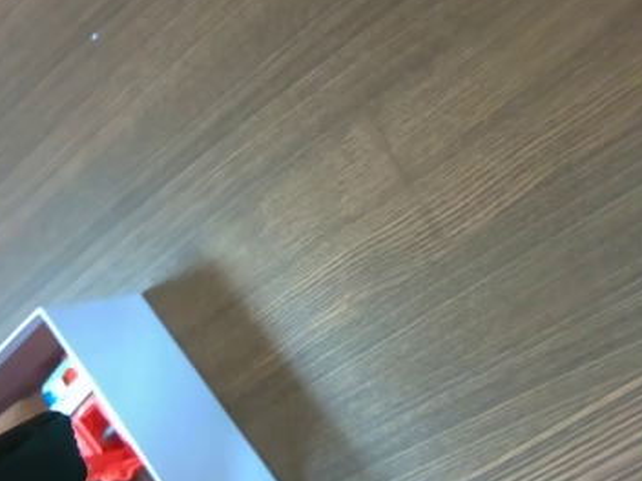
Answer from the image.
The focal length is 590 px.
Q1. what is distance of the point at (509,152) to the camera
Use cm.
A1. 34.2cm

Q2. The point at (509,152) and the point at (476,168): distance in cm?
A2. 2.1cm

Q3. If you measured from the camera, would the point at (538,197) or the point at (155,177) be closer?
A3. the point at (538,197)

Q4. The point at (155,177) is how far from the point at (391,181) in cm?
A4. 17.2cm

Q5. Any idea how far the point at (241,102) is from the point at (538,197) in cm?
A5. 20.5cm

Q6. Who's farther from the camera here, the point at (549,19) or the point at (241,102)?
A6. the point at (241,102)

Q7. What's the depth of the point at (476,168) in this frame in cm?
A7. 34.9cm

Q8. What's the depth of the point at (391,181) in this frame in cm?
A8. 36.8cm

